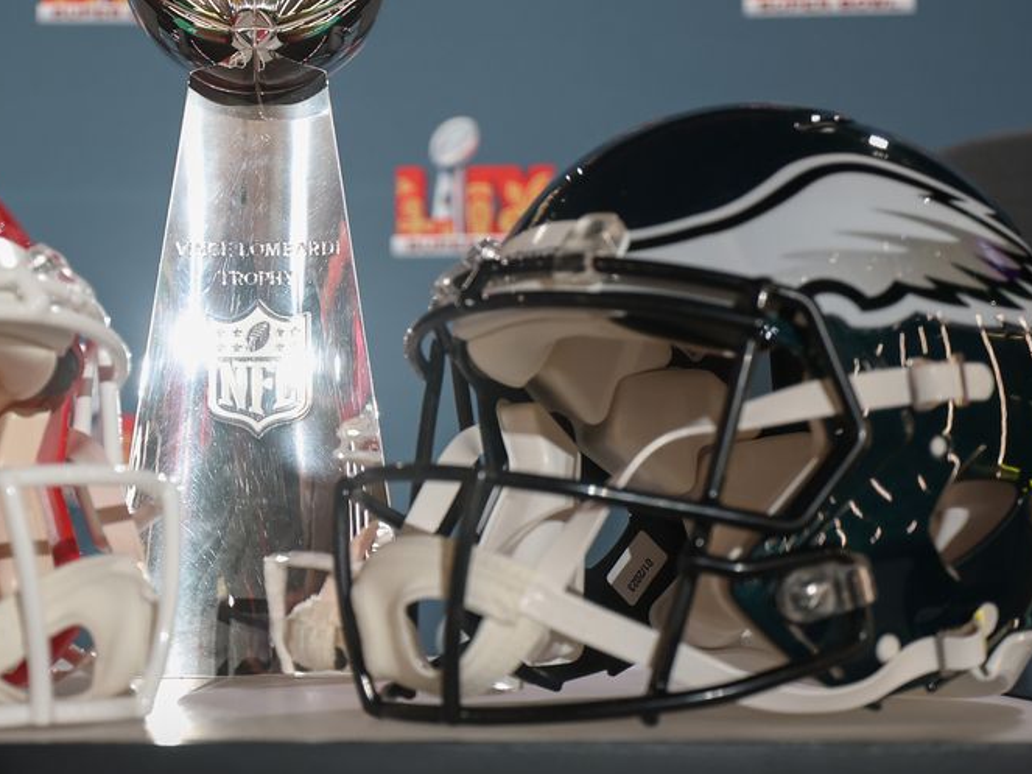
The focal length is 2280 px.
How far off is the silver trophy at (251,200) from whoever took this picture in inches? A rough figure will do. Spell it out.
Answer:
fifty-five inches
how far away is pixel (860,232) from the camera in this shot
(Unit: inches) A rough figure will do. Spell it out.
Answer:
forty-three inches
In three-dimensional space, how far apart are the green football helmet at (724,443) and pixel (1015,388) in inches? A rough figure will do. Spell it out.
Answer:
seven inches
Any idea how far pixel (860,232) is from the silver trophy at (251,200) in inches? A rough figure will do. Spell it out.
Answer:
seventeen inches
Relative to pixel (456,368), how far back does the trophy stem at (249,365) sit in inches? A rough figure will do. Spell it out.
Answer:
seven inches
